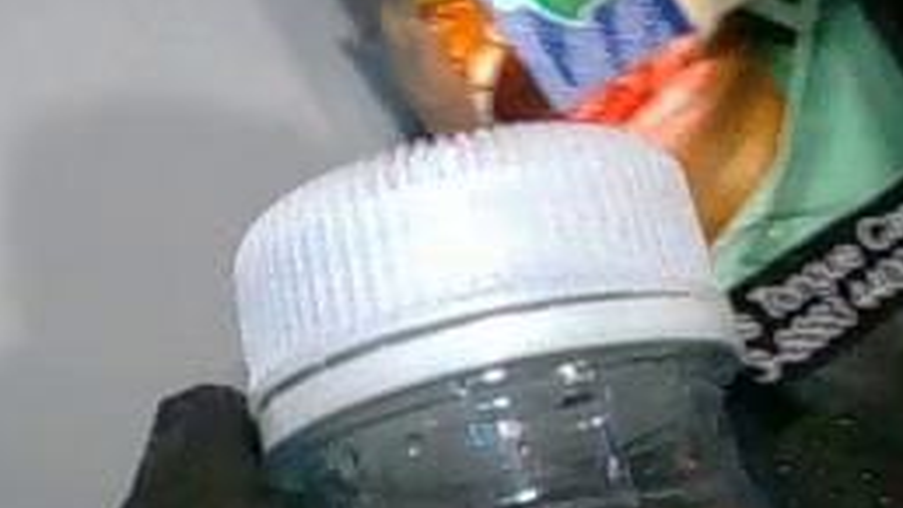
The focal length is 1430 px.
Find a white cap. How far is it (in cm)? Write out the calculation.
Position in the image: (449, 254)
Edges: (241, 316), (696, 217)
Apparent size = sqrt((696 - 241)**2 + (316 - 217)**2) = 466 px
Real size ~ 3.1 cm
Distance from the camera = focal length * real size / apparent size = 1430 * 3.1 / 466 = 9.5 cm
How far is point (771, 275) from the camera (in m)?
0.107
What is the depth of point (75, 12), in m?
0.113
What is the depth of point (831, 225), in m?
0.107
